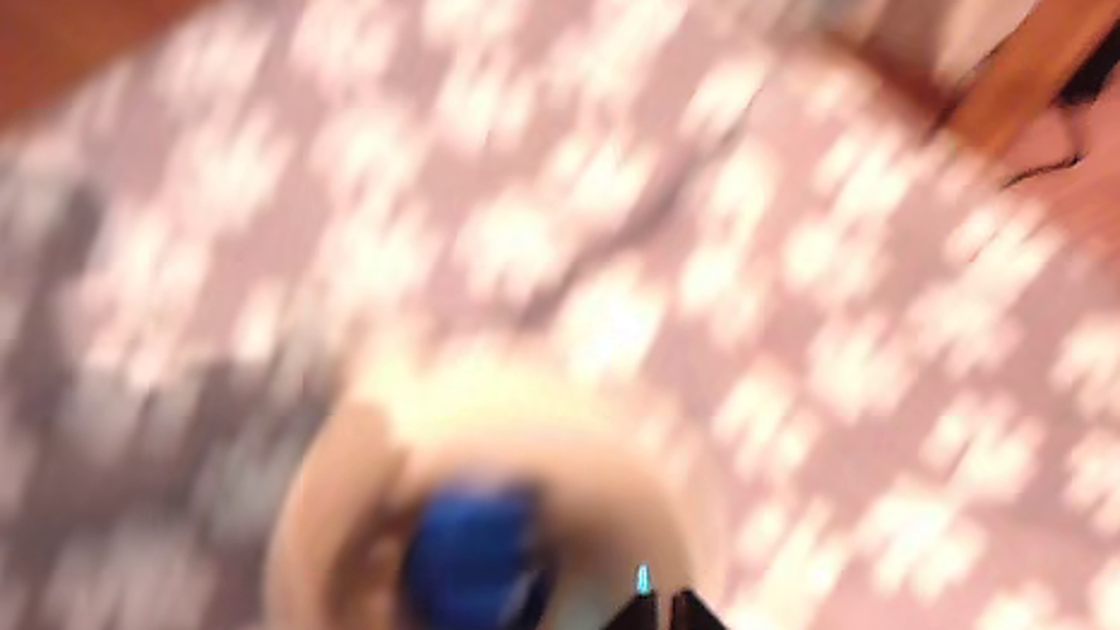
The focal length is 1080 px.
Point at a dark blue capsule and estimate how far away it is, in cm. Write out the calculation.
Position in the image: (481, 566)
Edge pixels: (402, 569), (551, 569)
Apparent span = 551 - 402 = 149 px
True span ≈ 3.4 cm
Distance from the camera = focal length · true span / apparent span = 1080 · 3.4 / 149 = 24.6 cm
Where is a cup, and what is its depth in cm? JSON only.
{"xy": [323, 501], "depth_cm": 20.7}
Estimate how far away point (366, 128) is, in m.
0.337
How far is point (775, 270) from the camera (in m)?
0.343
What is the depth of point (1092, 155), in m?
1.492
